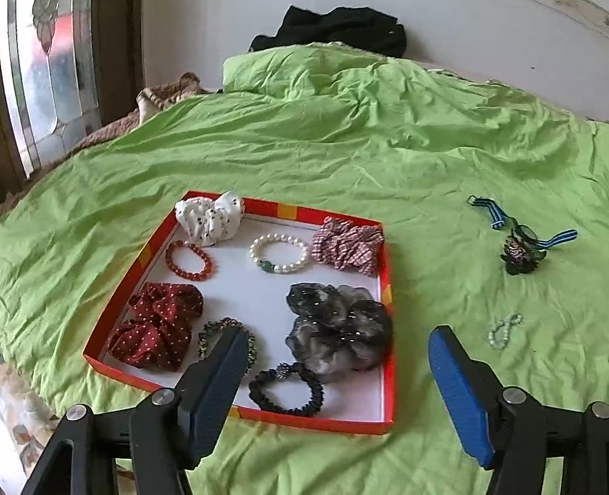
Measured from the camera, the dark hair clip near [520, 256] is 37.7 centimetres away.
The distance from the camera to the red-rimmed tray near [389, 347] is 26.2 centimetres.
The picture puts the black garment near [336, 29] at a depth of 69.5 centimetres.
